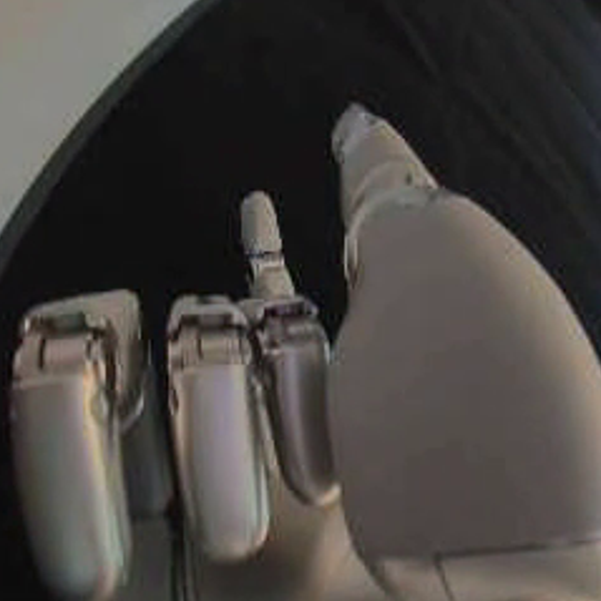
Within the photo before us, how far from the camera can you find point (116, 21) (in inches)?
6.75

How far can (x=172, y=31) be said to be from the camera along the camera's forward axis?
0.233 metres

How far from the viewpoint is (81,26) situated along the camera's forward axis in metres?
0.148

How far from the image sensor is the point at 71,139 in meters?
0.195

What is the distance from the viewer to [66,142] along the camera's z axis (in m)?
0.191

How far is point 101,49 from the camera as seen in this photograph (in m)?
0.174
